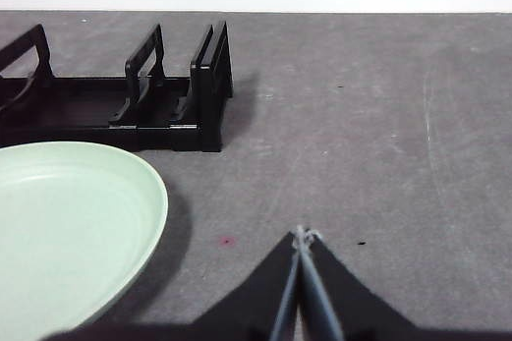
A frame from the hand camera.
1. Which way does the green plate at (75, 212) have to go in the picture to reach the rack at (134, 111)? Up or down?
up
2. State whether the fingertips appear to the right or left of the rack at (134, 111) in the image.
right
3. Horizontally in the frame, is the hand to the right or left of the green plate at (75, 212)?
right
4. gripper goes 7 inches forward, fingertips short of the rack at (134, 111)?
yes
